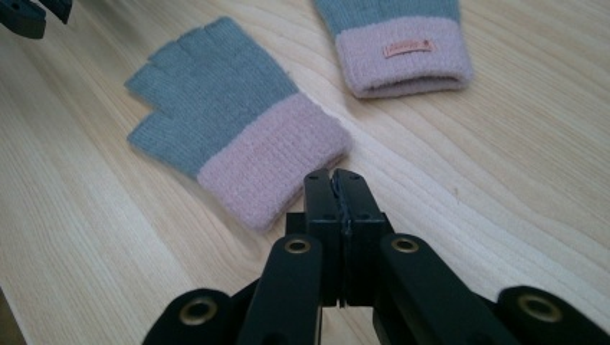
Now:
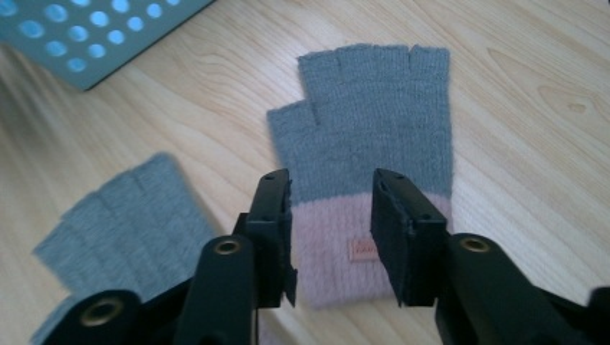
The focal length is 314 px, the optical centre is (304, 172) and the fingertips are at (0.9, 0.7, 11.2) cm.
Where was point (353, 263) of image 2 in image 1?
[388, 58]
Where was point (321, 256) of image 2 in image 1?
[363, 54]
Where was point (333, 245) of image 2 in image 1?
[371, 50]
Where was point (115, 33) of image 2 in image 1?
out of view
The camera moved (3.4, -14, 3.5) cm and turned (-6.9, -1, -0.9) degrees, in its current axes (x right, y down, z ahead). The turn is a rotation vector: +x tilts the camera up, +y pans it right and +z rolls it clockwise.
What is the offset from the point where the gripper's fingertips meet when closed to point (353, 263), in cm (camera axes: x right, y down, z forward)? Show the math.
Match in image 1: (388, 58)
Lens distortion: small
Corrected for the turn = (388, 58) rotated by (6.9, 1, 0.9) degrees = (401, 14)
Disparity in y = 14 − 263 = -249 px
Pixels from centre = 14 − 172 = -158 px
Depth = (focal length × move down − pixels from centre × move ahead) ÷ disparity = (314 × (-14) − (-158) × 3.5) ÷ (-249) = (-4396 − (-553)) ÷ (-249) = -3843 ÷ (-249) = 15.4 cm
Right of the camera = (x − centre x) × depth ÷ focal length = (353 − 304) × 15.4 ÷ 314 = 2.4 cm
Down from the camera = (y − centre y) × depth ÷ focal length = (263 − 172) × 15.4 ÷ 314 = 4.5 cm
From the fingertips = (right, down, depth) − fingertips = (2.4, 4.5, 15.4) − (0.9, 0.7, 11.2) = (1.5, 3.8, 4.2) cm
Between the fingers? no
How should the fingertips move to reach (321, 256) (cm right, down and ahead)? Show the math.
Match in image 1: (363, 54)
Lens distortion: small
Corrected for the turn = (363, 54) rotated by (6.9, 1, 0.9) degrees = (374, 9)
Disparity in y = 9 − 256 = -247 px
Pixels from centre = 9 − 172 = -163 px
Depth = (focal length × move down − pixels from centre × move ahead) ÷ disparity = (314 × (-14) − (-163) × 3.5) ÷ (-247) = (-4396 − (-570.5)) ÷ (-247) = -3825.5 ÷ (-247) = 15.5 cm
Right of the camera = (x − centre x) × depth ÷ focal length = (321 − 304) × 15.5 ÷ 314 = 0.8 cm
Down from the camera = (y − centre y) × depth ÷ focal length = (256 − 172) × 15.5 ÷ 314 = 4.1 cm
From the fingertips = (right, down, depth) − fingertips = (0.8, 4.1, 15.5) − (0.9, 0.7, 11.2) = (-0.1, 3.4, 4.3) cm
Between the fingers? no
